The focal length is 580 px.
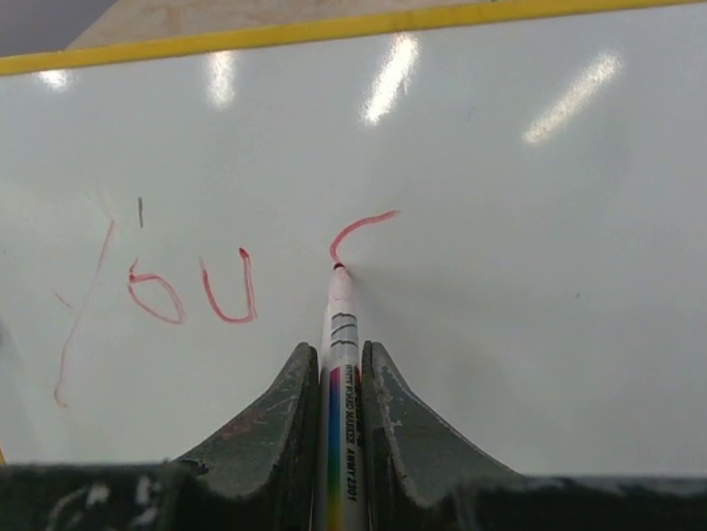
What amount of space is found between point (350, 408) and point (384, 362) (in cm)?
1.2

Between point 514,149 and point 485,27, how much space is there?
37mm

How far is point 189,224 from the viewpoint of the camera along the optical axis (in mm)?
209

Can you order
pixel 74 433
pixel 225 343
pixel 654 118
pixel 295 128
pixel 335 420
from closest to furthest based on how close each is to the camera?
pixel 335 420 → pixel 654 118 → pixel 295 128 → pixel 225 343 → pixel 74 433

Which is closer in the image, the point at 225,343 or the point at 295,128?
the point at 295,128

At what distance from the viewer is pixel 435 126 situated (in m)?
0.18

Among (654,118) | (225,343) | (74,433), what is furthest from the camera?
(74,433)

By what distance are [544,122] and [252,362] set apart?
136mm

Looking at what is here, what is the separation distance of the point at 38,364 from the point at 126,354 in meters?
0.04

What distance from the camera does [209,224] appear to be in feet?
0.68

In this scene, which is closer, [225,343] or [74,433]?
[225,343]

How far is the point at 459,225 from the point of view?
0.629 ft

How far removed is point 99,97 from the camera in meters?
0.20

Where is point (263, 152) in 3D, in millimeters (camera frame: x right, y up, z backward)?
(-30, 38, -195)

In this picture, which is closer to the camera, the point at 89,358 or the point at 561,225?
the point at 561,225

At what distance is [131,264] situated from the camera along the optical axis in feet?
0.72

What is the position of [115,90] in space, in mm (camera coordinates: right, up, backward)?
(-80, 59, -197)

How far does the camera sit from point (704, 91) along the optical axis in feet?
0.54

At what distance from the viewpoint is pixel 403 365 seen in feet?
0.70

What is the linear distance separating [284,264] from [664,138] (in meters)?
0.13

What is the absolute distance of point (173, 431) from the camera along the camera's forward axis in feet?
0.80

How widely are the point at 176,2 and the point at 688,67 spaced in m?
0.65

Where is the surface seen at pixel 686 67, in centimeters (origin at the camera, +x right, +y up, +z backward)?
(9.5, 5.6, -16.3)
